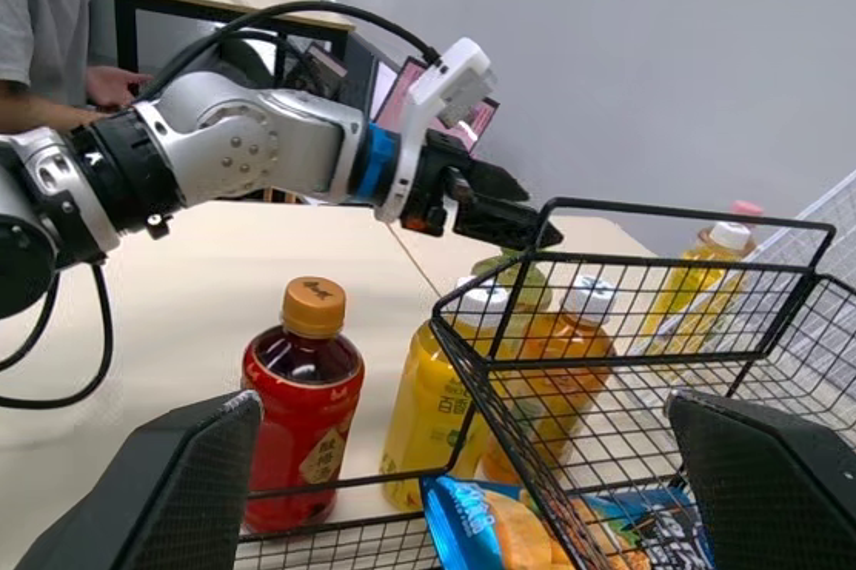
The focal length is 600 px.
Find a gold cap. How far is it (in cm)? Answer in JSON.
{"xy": [314, 305], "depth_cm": 29.2}
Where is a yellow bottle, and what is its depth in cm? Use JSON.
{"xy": [434, 401], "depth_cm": 34.2}
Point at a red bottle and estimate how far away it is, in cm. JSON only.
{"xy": [304, 370], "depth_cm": 30.2}
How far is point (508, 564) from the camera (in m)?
0.291
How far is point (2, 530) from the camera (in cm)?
32.9
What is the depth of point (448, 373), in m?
0.332
